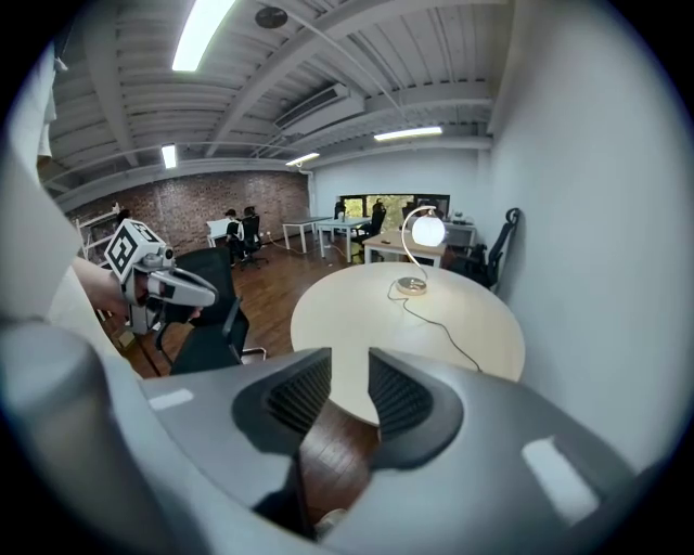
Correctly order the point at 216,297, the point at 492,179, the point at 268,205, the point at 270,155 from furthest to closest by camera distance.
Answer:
the point at 268,205 → the point at 270,155 → the point at 492,179 → the point at 216,297

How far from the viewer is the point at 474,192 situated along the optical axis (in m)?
2.959

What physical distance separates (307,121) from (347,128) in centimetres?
139.6

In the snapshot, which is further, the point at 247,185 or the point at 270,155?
the point at 247,185

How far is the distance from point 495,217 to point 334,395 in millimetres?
3042

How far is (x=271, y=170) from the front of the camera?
14.691 ft

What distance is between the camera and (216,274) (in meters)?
0.893

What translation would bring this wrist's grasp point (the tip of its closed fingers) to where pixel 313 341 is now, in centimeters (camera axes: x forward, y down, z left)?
(41.0, 17.9, 11.5)

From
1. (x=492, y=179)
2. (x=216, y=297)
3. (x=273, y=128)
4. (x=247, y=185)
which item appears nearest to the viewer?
(x=216, y=297)

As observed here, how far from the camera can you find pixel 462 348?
441mm

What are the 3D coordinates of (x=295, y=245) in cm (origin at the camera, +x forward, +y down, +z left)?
(483.9, -82.8, 167.7)

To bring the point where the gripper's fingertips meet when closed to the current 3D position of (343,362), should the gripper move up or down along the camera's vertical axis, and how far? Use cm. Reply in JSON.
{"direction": "down", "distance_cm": 20.9}

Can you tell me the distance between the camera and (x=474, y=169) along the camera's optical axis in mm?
2763

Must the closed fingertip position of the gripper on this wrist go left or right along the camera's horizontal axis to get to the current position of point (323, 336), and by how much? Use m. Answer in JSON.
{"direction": "left", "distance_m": 0.085}

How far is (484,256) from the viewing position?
1470 millimetres

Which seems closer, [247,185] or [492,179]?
[492,179]

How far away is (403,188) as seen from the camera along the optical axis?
3967 millimetres

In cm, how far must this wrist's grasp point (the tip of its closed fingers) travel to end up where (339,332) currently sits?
48.0

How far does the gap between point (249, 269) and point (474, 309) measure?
3881mm

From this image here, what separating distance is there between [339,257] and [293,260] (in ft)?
3.531

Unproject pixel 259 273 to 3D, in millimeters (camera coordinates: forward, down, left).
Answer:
(3078, 23, 1835)

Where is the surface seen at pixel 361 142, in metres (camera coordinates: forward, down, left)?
(3.575, -3.347, -0.288)

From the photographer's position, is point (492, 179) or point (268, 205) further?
point (268, 205)

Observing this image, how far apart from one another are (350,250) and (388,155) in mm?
2973

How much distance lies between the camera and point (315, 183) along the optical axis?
5637 mm

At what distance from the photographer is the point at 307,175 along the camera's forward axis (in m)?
5.499

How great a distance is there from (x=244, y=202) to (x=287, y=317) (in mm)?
4204
